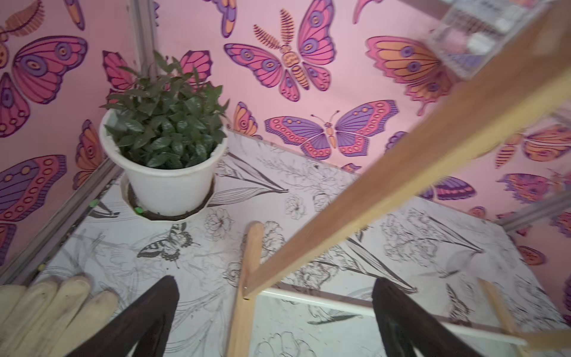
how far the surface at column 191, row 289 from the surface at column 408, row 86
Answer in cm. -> Around 57 centimetres, point to point.
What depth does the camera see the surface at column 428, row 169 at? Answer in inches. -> Roughly 4 inches from the viewpoint.
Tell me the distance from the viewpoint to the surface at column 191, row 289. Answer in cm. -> Close to 31 centimetres.
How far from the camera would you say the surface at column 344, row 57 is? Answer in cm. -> The surface at column 344, row 57 sits about 43 centimetres away.
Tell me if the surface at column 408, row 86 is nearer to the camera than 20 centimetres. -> no
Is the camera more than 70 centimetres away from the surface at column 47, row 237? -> no
